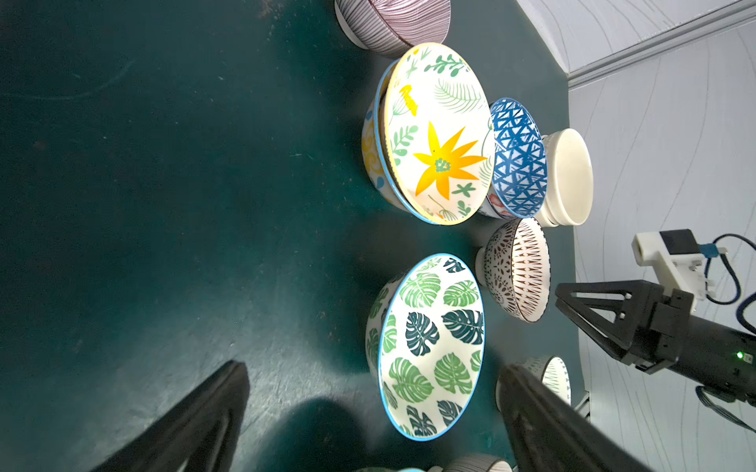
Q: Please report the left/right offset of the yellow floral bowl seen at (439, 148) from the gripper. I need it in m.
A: Right by 0.058 meters
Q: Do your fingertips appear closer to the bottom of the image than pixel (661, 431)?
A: No
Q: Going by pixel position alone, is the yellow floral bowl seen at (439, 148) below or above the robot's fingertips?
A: Above
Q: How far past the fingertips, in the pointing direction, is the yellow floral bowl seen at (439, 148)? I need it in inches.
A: About 7.1 inches
